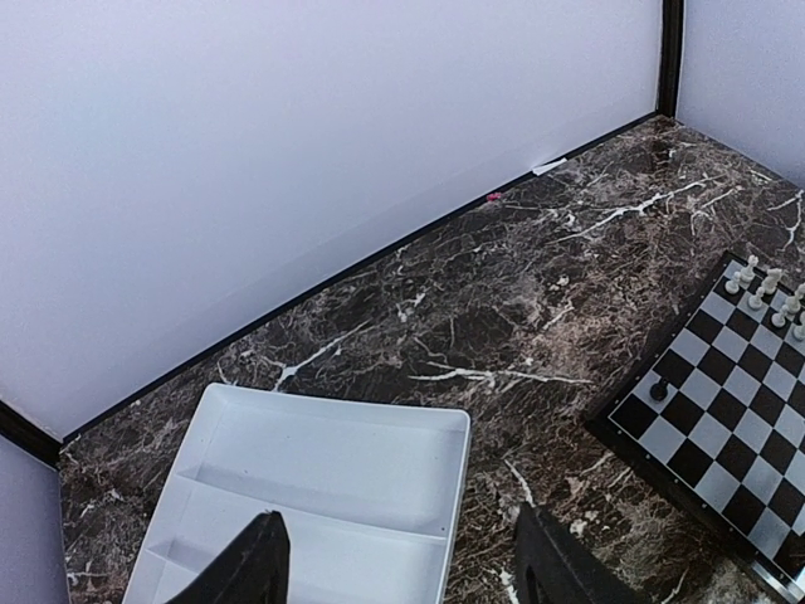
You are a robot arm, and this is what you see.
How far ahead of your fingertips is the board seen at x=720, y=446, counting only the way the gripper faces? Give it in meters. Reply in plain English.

Along the tool axis, the board seen at x=720, y=446 sits beyond the tool tip by 0.136 m.

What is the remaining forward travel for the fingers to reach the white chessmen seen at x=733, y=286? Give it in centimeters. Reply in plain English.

Along the gripper's pointing direction, the white chessmen seen at x=733, y=286 lies ahead of the fingertips by 26.8 cm.

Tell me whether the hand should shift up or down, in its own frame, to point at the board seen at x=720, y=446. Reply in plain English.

In gripper coordinates, the vertical direction toward the board seen at x=720, y=446 is down.

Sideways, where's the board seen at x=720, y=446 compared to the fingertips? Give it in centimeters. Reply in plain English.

The left/right gap between the gripper fingers and the board seen at x=720, y=446 measures 26.2 cm right.

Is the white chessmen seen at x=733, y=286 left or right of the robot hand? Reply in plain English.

Horizontally, the white chessmen seen at x=733, y=286 is offset from the gripper to the right.

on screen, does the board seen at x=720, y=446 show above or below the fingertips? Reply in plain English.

The board seen at x=720, y=446 appears above the fingertips in the 2D image.

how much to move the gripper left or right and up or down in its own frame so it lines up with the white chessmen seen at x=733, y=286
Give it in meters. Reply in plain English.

The alignment correction needed for the white chessmen seen at x=733, y=286 in the gripper's own frame is 0.352 m right and 0.039 m down.

